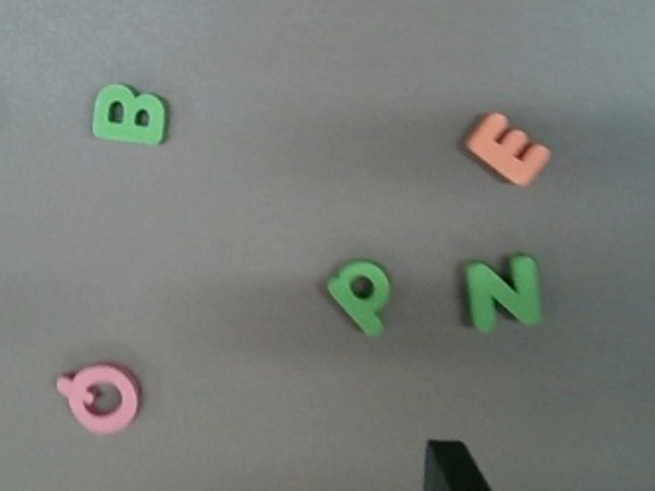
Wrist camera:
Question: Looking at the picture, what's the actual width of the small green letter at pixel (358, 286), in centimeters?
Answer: around 2.7 cm

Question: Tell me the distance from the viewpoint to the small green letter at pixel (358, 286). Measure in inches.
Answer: around 13.9 in

